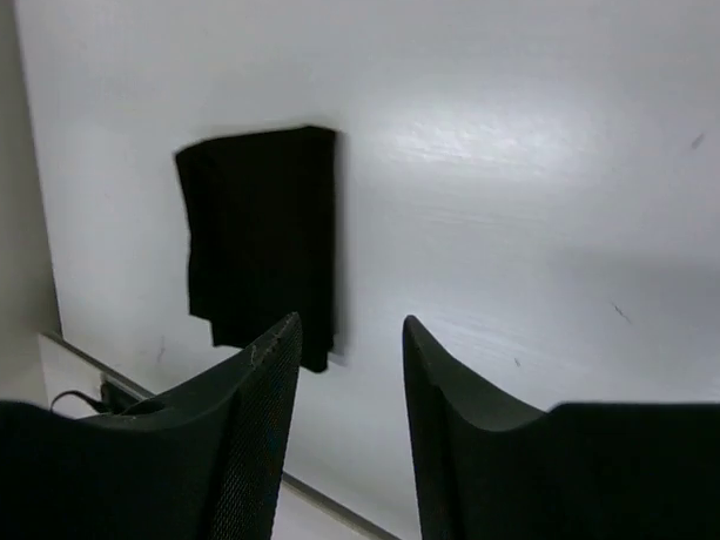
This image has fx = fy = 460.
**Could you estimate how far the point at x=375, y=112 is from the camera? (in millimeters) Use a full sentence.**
The range from the camera to the point at x=375, y=112 is 323 mm.

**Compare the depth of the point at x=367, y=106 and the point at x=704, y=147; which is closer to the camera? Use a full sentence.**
From the camera's viewpoint, the closer of the point at x=367, y=106 and the point at x=704, y=147 is the point at x=704, y=147.

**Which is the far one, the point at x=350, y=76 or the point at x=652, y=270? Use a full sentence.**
When the point at x=350, y=76 and the point at x=652, y=270 are compared by camera distance, the farther is the point at x=350, y=76.

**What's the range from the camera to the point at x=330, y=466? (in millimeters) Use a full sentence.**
The distance from the camera to the point at x=330, y=466 is 429 mm.

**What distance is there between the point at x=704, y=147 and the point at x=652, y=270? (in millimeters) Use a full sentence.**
A string stretched from the point at x=704, y=147 to the point at x=652, y=270 would measure 67 mm.

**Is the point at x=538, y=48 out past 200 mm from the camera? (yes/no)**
yes

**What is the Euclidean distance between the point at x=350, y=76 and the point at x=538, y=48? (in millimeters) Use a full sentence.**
The actual distance between the point at x=350, y=76 and the point at x=538, y=48 is close to 130 mm.

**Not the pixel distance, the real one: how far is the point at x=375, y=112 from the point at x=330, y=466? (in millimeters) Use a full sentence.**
From the point at x=375, y=112 to the point at x=330, y=466 it is 314 mm.

